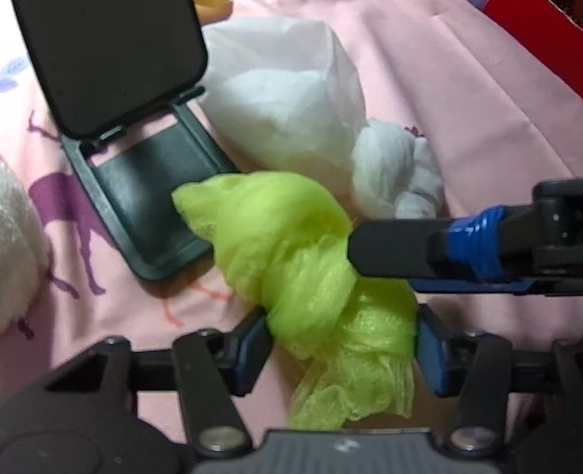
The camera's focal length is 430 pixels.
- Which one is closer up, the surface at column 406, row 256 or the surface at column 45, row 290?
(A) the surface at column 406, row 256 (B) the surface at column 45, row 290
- (A) the surface at column 406, row 256
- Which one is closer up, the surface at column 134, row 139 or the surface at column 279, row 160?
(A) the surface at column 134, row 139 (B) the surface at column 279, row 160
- (B) the surface at column 279, row 160
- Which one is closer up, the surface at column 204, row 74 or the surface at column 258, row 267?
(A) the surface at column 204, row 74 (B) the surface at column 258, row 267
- (B) the surface at column 258, row 267
